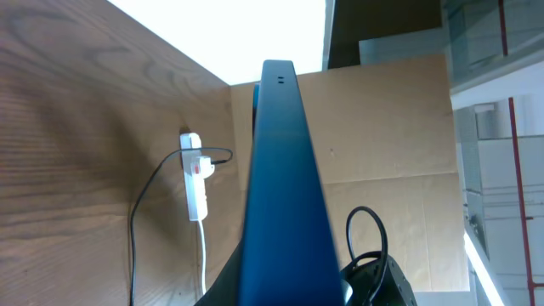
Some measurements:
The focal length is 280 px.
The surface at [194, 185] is 21 millimeters above the table.
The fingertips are 296 millimeters off the table.
